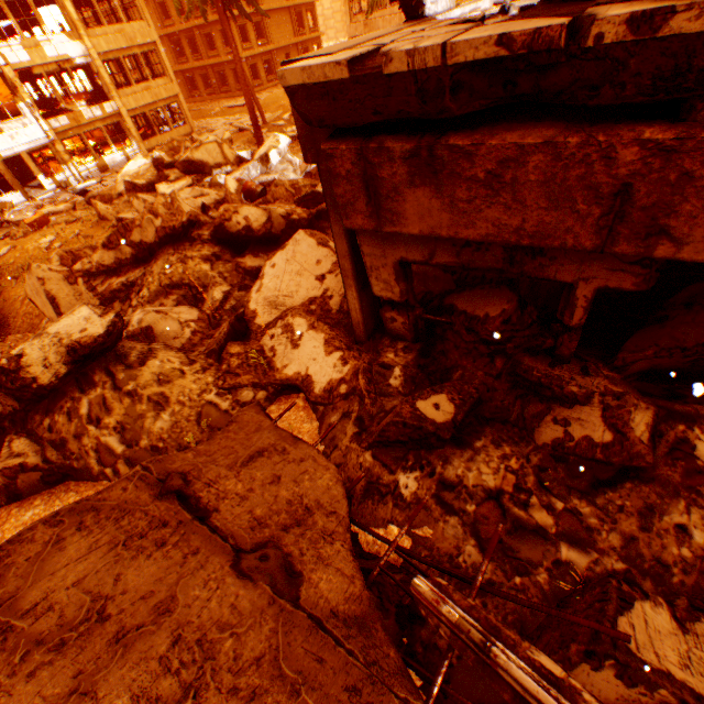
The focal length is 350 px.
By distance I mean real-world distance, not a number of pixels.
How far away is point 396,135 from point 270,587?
2775 mm

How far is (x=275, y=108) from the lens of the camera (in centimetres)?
2984

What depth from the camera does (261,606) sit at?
5.96ft

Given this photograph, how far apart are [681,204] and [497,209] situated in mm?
871

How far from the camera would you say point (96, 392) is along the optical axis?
408cm

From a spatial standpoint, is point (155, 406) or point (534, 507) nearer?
point (534, 507)

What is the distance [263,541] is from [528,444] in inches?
95.8

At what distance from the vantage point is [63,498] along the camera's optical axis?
387 cm

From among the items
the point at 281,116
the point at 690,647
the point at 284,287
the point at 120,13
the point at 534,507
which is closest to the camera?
the point at 690,647

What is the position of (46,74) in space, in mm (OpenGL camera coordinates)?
(-17439, 15868, -20109)

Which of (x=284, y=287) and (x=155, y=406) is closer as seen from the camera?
(x=155, y=406)

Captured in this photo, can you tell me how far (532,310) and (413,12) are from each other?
10.6 ft

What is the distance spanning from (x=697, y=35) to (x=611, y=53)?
0.92 feet

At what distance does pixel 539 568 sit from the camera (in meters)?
2.55

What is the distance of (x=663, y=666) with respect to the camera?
1848mm

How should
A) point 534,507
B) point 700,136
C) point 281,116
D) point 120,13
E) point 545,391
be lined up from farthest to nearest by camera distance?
point 281,116 → point 120,13 → point 545,391 → point 534,507 → point 700,136

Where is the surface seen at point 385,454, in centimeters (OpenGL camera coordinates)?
(31, -95, -326)

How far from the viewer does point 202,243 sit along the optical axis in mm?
6855

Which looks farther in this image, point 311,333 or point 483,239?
point 311,333

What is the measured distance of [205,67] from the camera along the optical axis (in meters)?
39.1

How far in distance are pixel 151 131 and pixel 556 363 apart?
34.6m

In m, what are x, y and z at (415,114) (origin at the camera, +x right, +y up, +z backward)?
(0.37, 1.38, -2.05)

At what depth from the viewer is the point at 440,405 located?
3.19 meters
